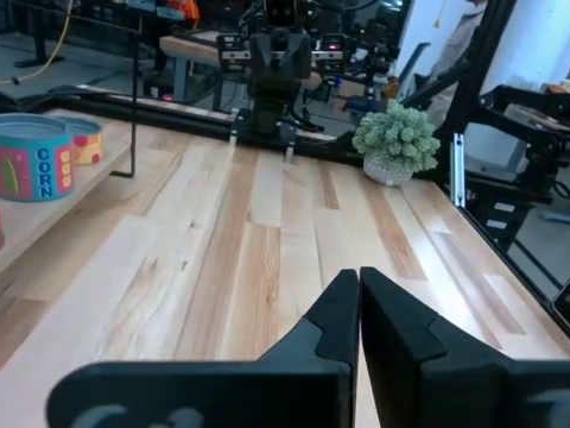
Input: If I'm looking through this camera, how far away is the spot at pixel (x=221, y=371)? Use centimeters. Roughly is fine. Return JSON.
Output: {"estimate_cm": 4}
Input: If I'm looking through this camera, how far away is the spot at pixel (x=97, y=329)? Use centimeters. Roughly is fine. Return JSON.
Output: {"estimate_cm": 29}
Input: If I'm looking through this camera, how far away is the spot at pixel (x=562, y=263)? Use centimeters. Roughly is fine. Return JSON.
Output: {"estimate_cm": 217}
Input: If I'm looking through this camera, how far away is the spot at pixel (x=108, y=80)? Use centimeters. Roughly is fine. Return JSON.
Output: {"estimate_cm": 332}
